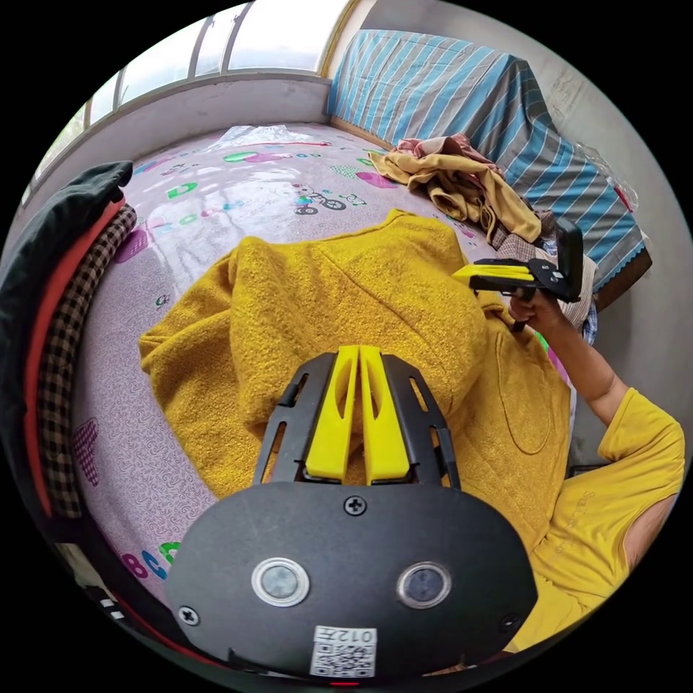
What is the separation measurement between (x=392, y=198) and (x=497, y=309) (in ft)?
1.389

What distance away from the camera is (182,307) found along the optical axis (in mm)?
188

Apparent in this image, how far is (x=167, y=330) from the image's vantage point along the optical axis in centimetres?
17.4

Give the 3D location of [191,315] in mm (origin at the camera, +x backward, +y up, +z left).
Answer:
(-189, 43, 182)

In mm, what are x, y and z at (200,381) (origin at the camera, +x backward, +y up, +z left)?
(-153, -26, 136)

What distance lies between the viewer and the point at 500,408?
0.836ft

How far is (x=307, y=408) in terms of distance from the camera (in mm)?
83

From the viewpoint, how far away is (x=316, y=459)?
65 millimetres

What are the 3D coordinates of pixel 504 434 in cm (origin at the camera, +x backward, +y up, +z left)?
(-23.7, -12.3, -23.2)

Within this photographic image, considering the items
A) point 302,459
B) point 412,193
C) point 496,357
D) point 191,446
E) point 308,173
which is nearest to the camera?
point 302,459

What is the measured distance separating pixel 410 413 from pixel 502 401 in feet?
0.939

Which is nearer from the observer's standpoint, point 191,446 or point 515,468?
point 191,446

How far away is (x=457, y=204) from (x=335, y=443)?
0.785 metres

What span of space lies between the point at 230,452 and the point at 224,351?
8.9cm

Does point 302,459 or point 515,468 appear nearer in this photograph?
point 302,459

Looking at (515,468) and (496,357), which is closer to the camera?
(515,468)

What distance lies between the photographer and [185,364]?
0.146 m

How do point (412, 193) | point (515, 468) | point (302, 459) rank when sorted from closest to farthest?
point (302, 459) → point (515, 468) → point (412, 193)

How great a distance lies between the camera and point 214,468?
0.436ft

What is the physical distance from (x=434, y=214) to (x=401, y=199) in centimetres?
11.4

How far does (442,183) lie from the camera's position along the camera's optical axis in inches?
21.99

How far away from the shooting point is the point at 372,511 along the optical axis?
0.045 metres

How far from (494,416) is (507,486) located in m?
0.110
